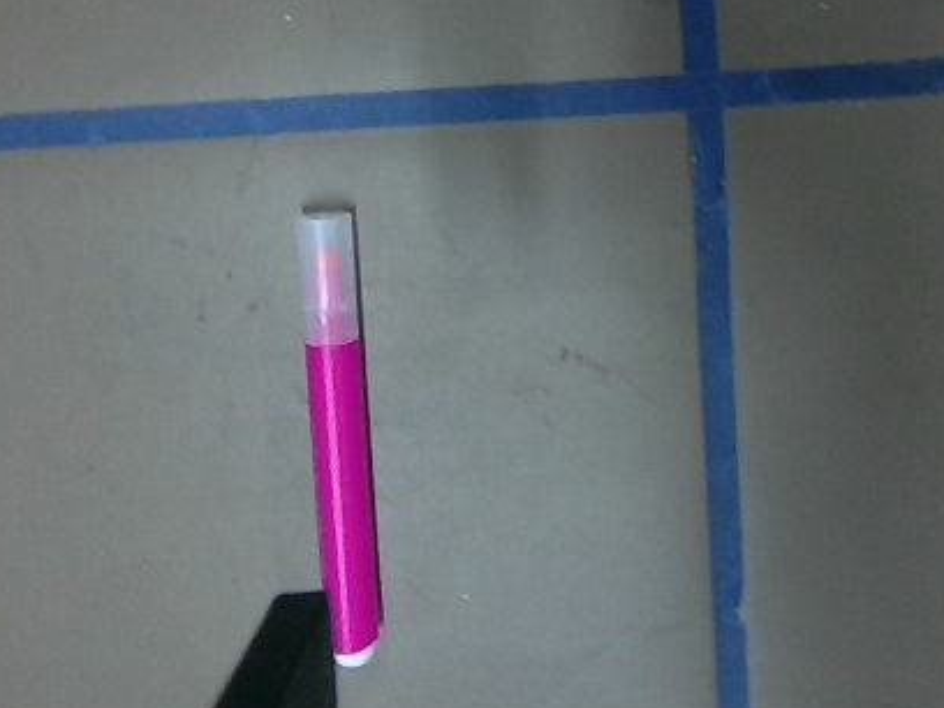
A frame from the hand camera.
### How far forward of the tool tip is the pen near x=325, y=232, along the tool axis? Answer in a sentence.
The approach depth from the fingertips to the pen near x=325, y=232 is about 145mm.

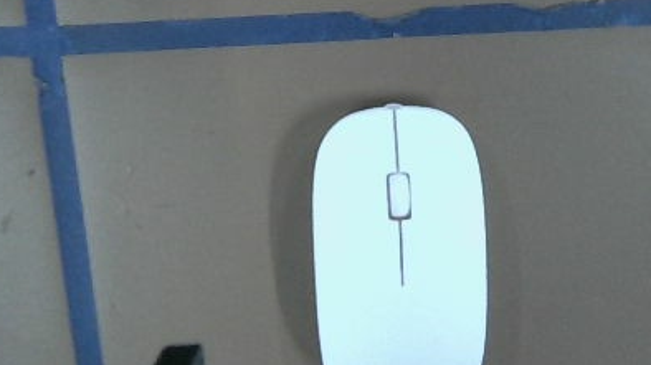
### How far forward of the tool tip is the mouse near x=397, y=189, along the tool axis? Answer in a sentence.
The approach depth from the fingertips to the mouse near x=397, y=189 is about 89mm.

